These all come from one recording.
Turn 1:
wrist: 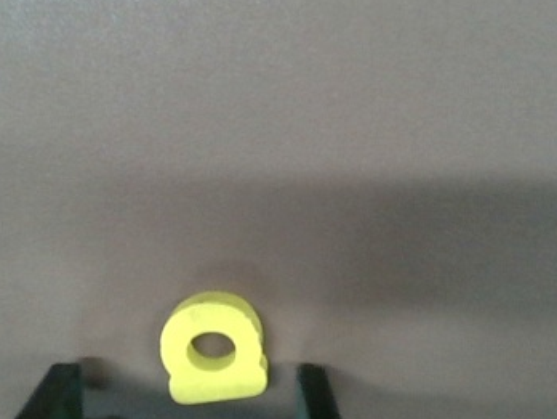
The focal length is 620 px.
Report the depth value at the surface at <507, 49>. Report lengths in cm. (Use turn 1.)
14.2 cm
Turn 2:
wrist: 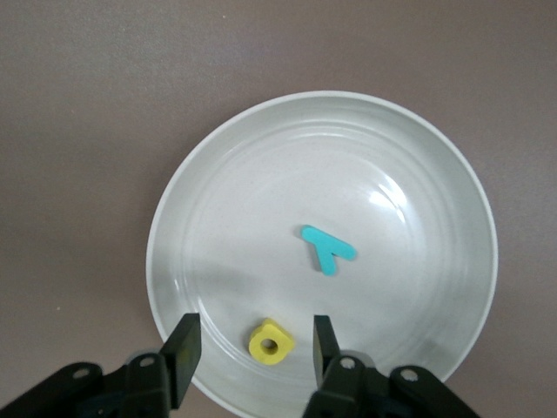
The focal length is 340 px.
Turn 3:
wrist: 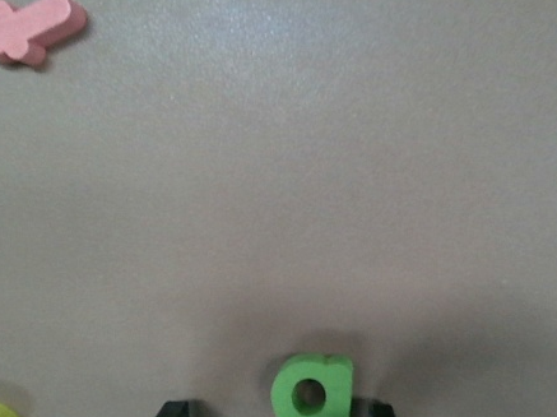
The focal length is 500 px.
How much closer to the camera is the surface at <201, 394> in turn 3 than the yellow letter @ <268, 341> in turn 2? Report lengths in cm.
5.7 cm
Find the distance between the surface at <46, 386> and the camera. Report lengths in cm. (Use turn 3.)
16.5 cm
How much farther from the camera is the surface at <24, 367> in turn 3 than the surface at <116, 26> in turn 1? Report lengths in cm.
2.4 cm
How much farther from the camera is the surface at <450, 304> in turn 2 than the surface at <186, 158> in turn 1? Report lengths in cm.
5.7 cm
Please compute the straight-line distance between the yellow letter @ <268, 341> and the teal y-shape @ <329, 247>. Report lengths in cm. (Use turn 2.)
7.2 cm
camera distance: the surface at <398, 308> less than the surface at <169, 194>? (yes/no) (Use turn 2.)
No
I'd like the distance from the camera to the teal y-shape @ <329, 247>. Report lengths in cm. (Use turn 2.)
20.3 cm
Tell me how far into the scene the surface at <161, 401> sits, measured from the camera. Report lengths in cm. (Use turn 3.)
15.9 cm
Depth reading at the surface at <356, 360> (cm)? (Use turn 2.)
11.5 cm
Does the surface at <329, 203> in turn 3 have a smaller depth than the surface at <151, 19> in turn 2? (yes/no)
Yes
